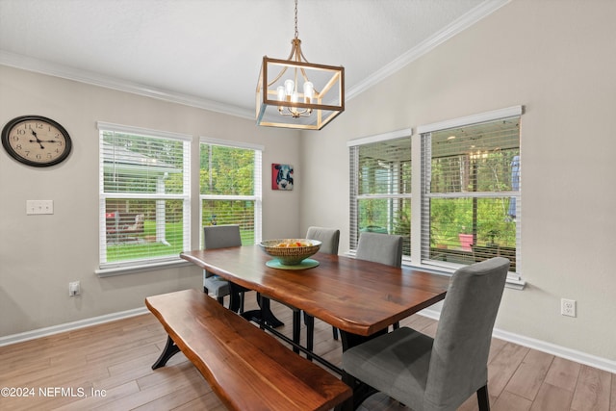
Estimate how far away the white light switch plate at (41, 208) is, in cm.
268.2
